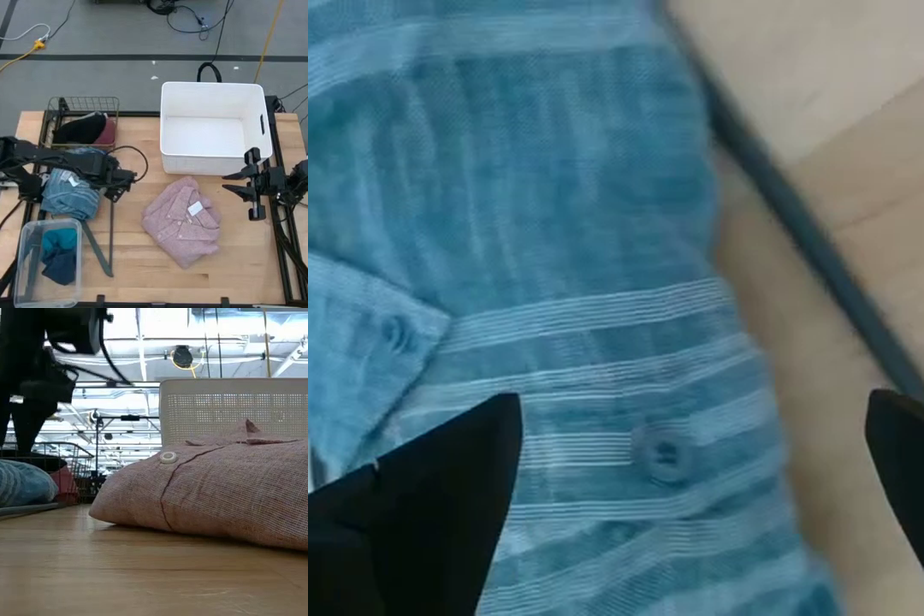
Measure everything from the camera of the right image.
the cloth seen at (686,515) from gripper fingertips: 1.4 in.
